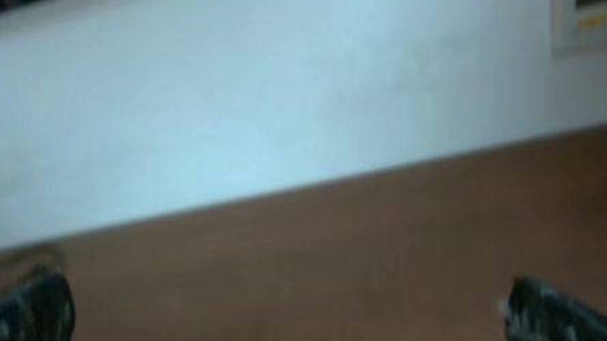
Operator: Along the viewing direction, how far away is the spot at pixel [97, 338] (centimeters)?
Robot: 56.3 cm
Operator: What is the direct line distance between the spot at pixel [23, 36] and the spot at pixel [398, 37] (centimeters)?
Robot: 56.4 cm
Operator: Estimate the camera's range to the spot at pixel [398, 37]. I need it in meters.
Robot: 0.642 m
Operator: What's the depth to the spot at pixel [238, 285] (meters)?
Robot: 0.583 m
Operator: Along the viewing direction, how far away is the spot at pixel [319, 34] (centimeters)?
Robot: 64.0 cm
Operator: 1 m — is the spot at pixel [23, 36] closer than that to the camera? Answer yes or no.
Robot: Yes
